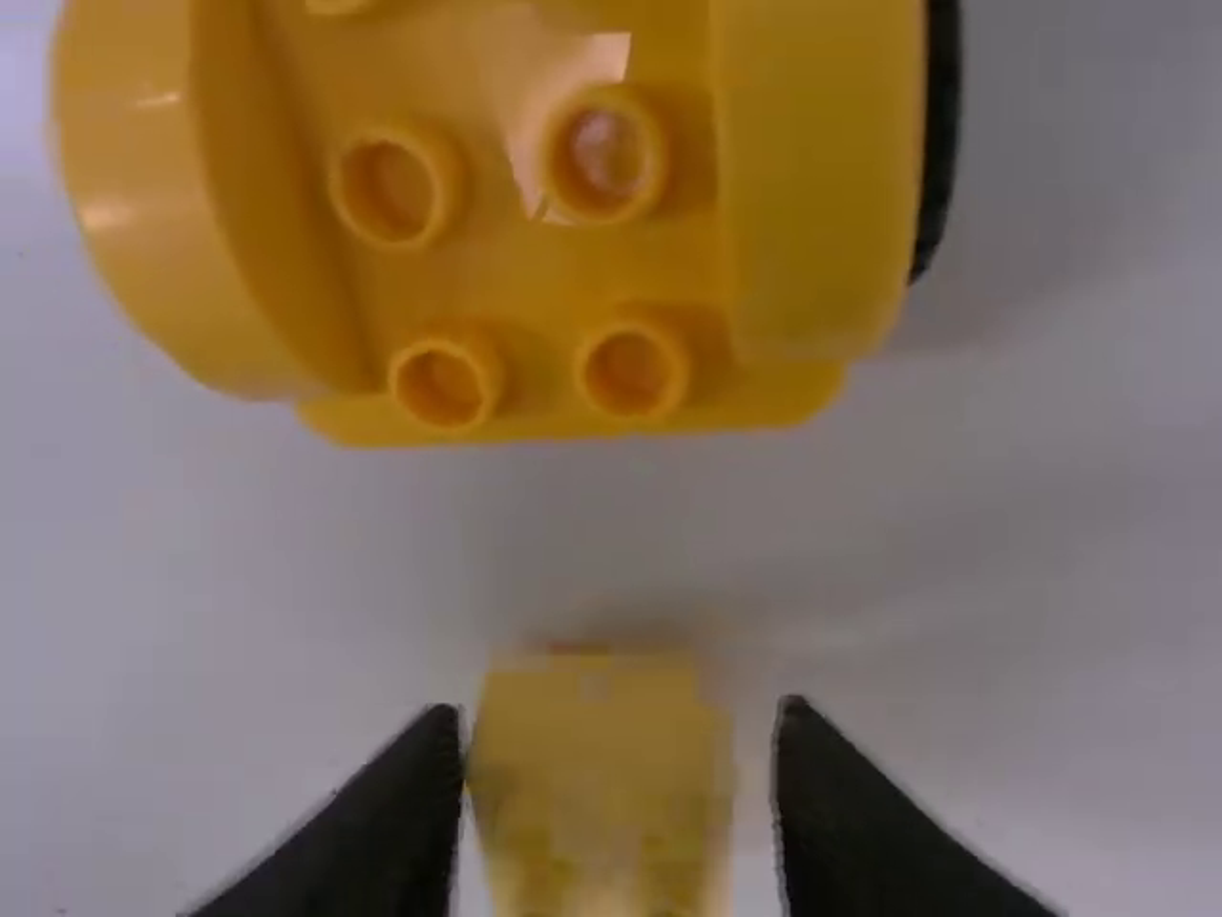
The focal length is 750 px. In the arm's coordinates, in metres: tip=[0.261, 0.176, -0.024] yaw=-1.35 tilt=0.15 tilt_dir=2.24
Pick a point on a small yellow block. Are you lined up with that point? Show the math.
Small yellow block: pixel (602, 784)
Spot straight below the gripper: (618, 742)
Gap right in the picture: about -0.001 m
Gap up in the picture: about 0.005 m (measured in the arm's xy plane; from this camera angle, the point appears below the landing spot)
Picture right, in the arm's axes = (cos(yaw), sin(yaw)) = (cos(-1.35), sin(-1.35)) = (0.219, -0.976)
Picture up, in the arm's axes = (-sin(yaw), cos(yaw)) = (0.976, 0.219)
Move = gap right * picture right + gap up * picture up = -0.001 * (0.219, -0.976) + 0.005 * (0.976, 0.219) = (0.005, 0.002) m
Target = tip + move = (0.261, 0.176) + (0.005, 0.002) = (0.266, 0.178) m
Length of the move = sqrt(0.005^2 + 0.002^2) = 0.005 m
Lined up (within 0.02 m)? 0.005 < 0.02, so yes
